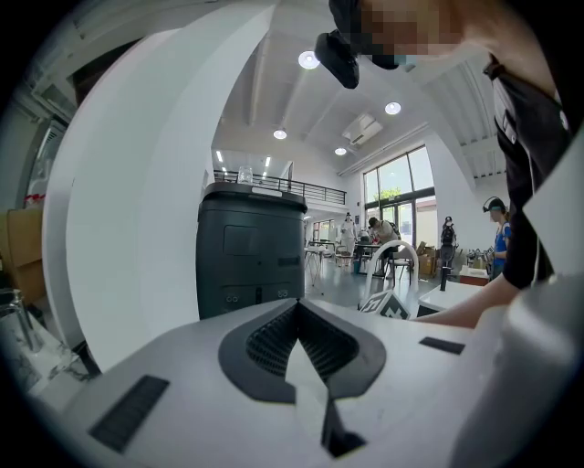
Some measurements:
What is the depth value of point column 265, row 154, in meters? 5.11
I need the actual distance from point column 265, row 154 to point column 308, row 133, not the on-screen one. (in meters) 1.94
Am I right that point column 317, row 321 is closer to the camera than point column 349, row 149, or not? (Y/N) Y
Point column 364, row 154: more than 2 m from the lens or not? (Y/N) Y
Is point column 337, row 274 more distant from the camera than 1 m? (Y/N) Y
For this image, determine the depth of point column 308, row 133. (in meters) 4.88
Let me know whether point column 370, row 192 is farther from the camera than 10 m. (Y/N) N
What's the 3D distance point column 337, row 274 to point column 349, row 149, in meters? 5.16
